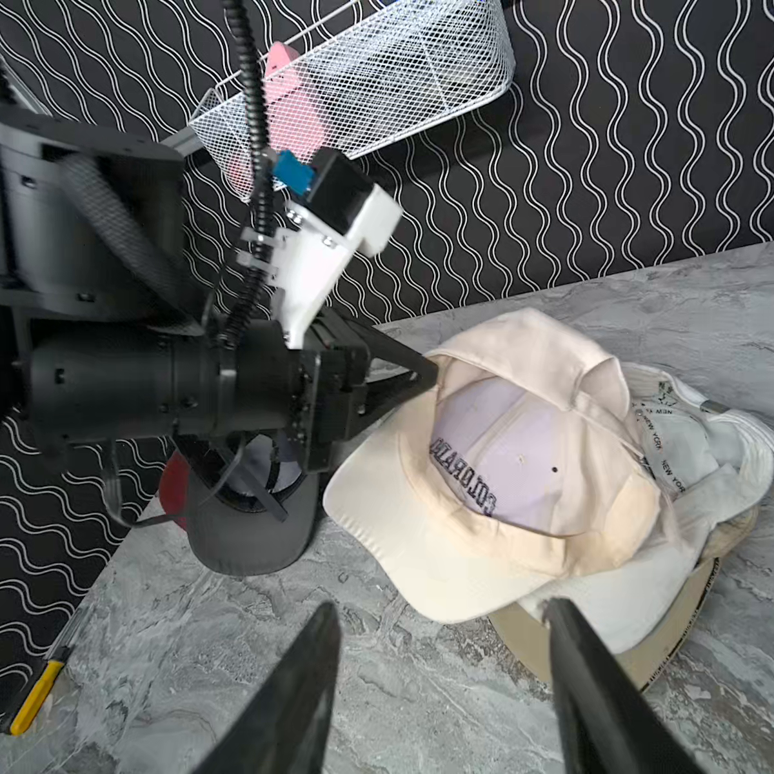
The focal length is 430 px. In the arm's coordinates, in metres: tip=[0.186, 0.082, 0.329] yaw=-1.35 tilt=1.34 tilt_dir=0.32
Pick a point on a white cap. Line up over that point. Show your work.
White cap: at (720, 463)
Going straight down, the gripper lands: below the image
Gap right in the image ≈ 0.143 m
Gap up in the image ≈ 0.205 m
Image right, in the arm's axes = (cos(yaw), sin(yaw)) = (cos(-1.35), sin(-1.35)) = (0.219, -0.976)
Image up, in the arm's axes = (-sin(yaw), cos(yaw)) = (0.976, 0.219)
Move = gap right * image right + gap up * image up = 0.143 * (0.219, -0.976) + 0.205 * (0.976, 0.219) = (0.231, -0.095) m
Goal = tip + move = (0.186, 0.082) + (0.231, -0.095) = (0.417, -0.013) m
Distance to move = sqrt(0.231^2 + (-0.095)^2) = 0.250 m
Lined up before moving (within 0.02 m)? 0.250 >= 0.02, so no
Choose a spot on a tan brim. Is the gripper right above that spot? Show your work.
Tan brim: at (674, 647)
Going straight down, the gripper lands: below the image
Gap right in the image ≈ 0.062 m
Gap up in the image ≈ 0.089 m
Image right, in the arm's axes = (cos(yaw), sin(yaw)) = (cos(-1.35), sin(-1.35)) = (0.219, -0.976)
Image up, in the arm's axes = (-sin(yaw), cos(yaw)) = (0.976, 0.219)
Move = gap right * image right + gap up * image up = 0.062 * (0.219, -0.976) + 0.089 * (0.976, 0.219) = (0.100, -0.041) m
Goal = tip + move = (0.186, 0.082) + (0.100, -0.041) = (0.286, 0.041) m
Distance to move = sqrt(0.100^2 + (-0.041)^2) = 0.108 m
Lined up (within 0.02 m)? 0.108 >= 0.02, so no
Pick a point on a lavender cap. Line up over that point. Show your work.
Lavender cap: at (502, 452)
Going straight down, the gripper lands: below the image
Gap right in the image ≈ -0.027 m
Gap up in the image ≈ 0.191 m
Image right, in the arm's axes = (cos(yaw), sin(yaw)) = (cos(-1.35), sin(-1.35)) = (0.219, -0.976)
Image up, in the arm's axes = (-sin(yaw), cos(yaw)) = (0.976, 0.219)
Move = gap right * image right + gap up * image up = -0.027 * (0.219, -0.976) + 0.191 * (0.976, 0.219) = (0.181, 0.068) m
Goal = tip + move = (0.186, 0.082) + (0.181, 0.068) = (0.367, 0.150) m
Distance to move = sqrt(0.181^2 + 0.068^2) = 0.193 m
Lined up before moving (within 0.02 m)? 0.193 >= 0.02, so no
